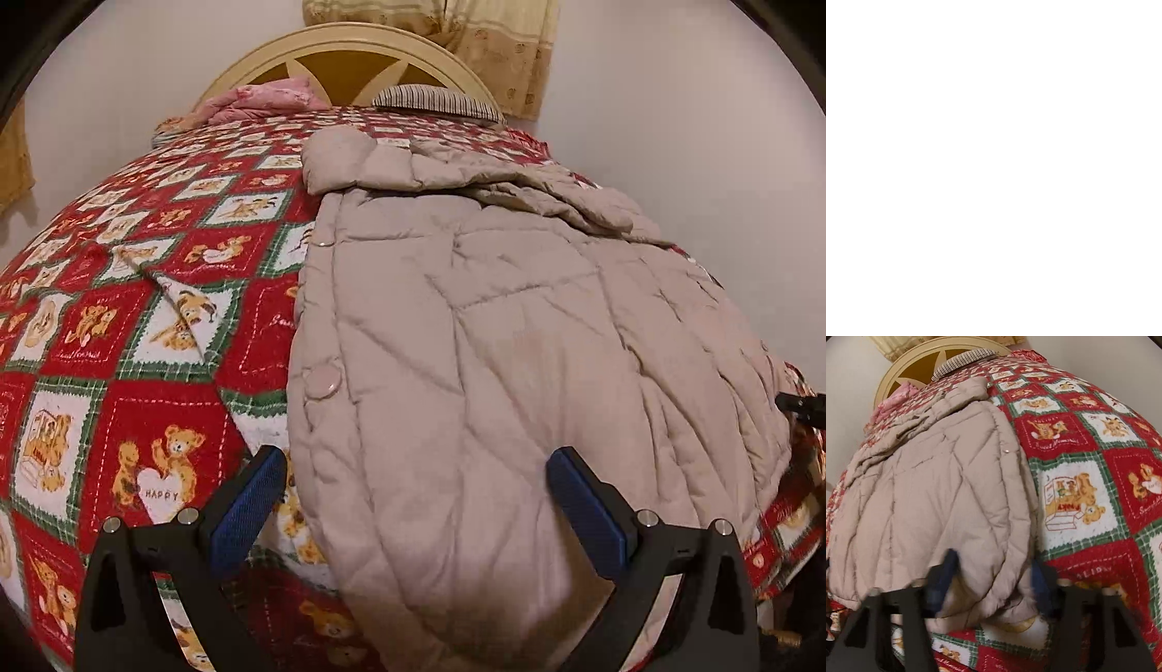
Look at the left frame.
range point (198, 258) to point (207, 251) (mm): 9
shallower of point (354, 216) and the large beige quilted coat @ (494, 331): large beige quilted coat @ (494, 331)
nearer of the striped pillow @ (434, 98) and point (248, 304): point (248, 304)
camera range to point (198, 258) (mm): 182
